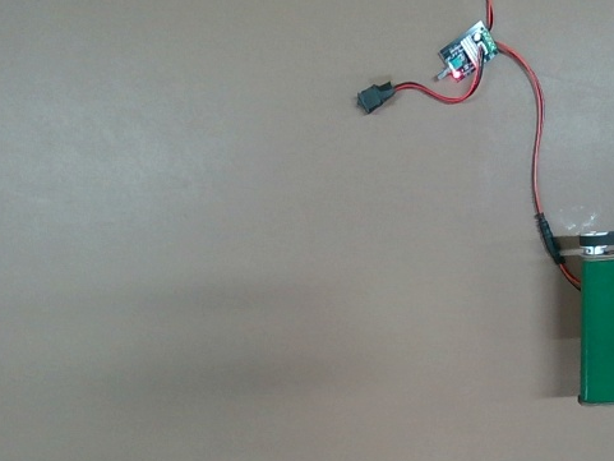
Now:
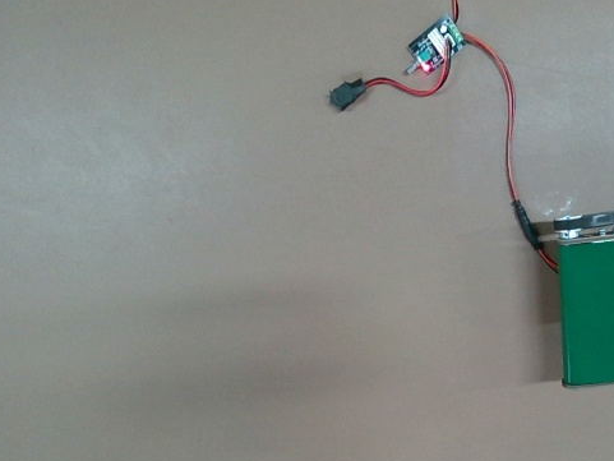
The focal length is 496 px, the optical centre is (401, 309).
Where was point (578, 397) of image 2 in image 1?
[594, 415]
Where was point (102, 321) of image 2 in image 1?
[110, 315]
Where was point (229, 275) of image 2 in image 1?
[243, 274]
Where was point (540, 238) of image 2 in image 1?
[562, 252]
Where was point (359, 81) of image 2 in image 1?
[388, 84]
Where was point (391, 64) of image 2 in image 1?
[421, 69]
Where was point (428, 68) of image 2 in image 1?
[458, 75]
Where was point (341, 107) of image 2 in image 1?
[368, 110]
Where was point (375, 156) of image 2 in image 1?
[400, 161]
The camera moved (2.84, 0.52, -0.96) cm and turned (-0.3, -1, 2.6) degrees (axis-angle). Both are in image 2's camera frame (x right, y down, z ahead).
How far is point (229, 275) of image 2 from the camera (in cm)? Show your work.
In image 1: (243, 274)
Lens distortion: small
Without the rotation = (243, 274) rotated by (0.3, 1, -2.6) degrees = (251, 279)
Shift in x = 251 - 229 = 22 px
Pixels from centre = 251 - 401 = -150 px
Depth = (focal length × move right - pixels from centre × move ahead) / shift = (496 × 2.84 - (-150) × (-0.96)) / 22 = (1408.64 - 144) / 22 = 1264.64 / 22 = 57.5 cm
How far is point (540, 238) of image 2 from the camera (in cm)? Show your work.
In image 1: (562, 252)
Lens distortion: small
Without the rotation = (562, 252) rotated by (0.3, 1, -2.6) degrees = (569, 242)
Shift in x = 569 - 540 = 29 px
Pixels from centre = 569 - 401 = 168 px
Depth = (focal length × move right - pixels from centre × move ahead) / shift = (496 × 2.84 - 168 × (-0.96)) / 29 = (1408.64 - (-161.28)) / 29 = 1569.92 / 29 = 54.1 cm
